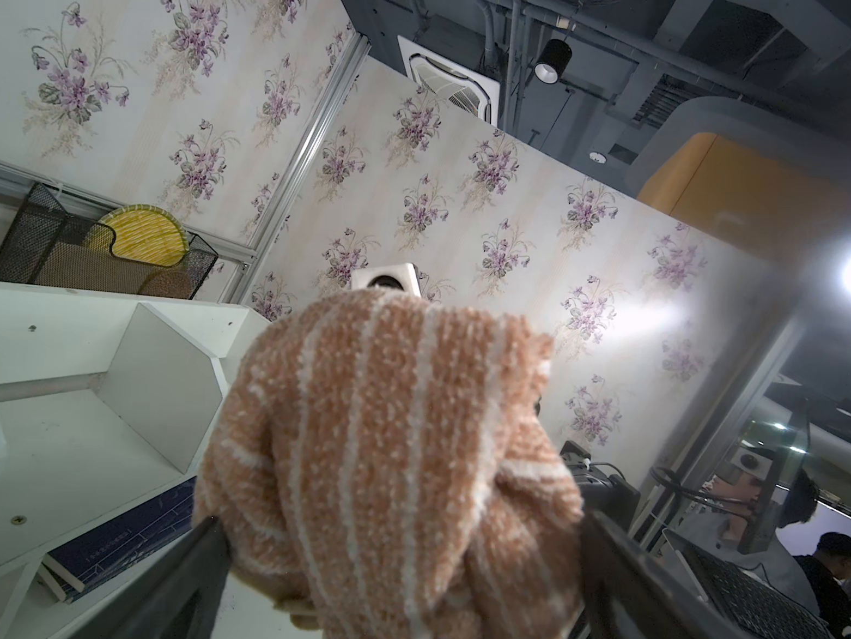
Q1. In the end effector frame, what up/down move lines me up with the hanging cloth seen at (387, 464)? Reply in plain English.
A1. The vertical component of the hanging cloth's offset from the gripper axis, in the wrist image, is 2.8 centimeters up.

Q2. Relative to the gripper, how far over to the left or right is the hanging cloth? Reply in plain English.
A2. Taken left-right from the claw, the hanging cloth is located 0.4 centimeters to the left.

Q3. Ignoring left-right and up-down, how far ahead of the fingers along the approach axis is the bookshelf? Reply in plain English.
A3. In the gripper's forward direction, the gap from the tips to the bookshelf measures 17.9 centimeters.

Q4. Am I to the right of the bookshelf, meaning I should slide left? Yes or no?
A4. yes

